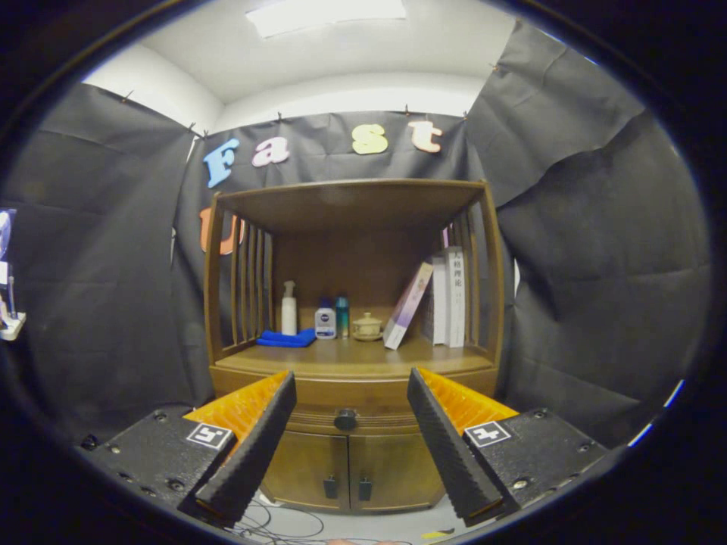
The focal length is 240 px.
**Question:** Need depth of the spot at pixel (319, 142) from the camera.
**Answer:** 1213 millimetres

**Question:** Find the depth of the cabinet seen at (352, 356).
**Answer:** 498 millimetres

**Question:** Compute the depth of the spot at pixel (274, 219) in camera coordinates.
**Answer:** 587 millimetres

